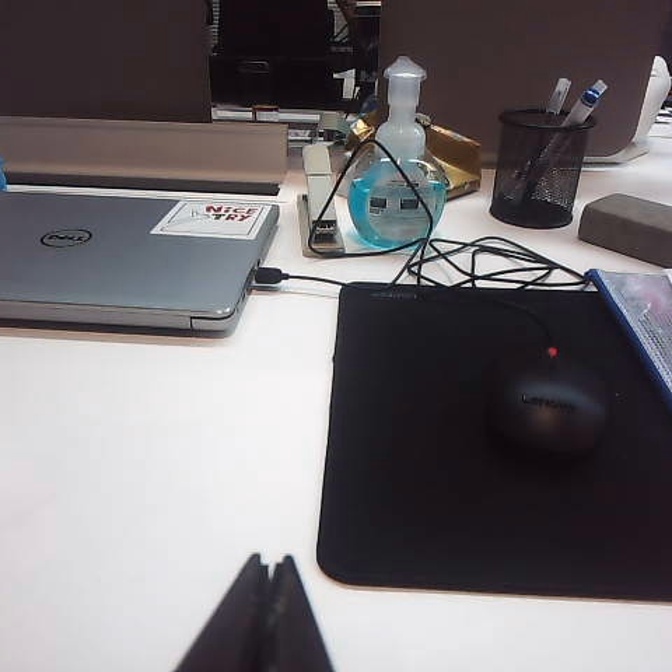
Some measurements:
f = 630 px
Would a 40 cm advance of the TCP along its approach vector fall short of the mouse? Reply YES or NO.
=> NO.
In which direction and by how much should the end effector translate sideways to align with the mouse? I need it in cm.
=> 11.5 cm right.
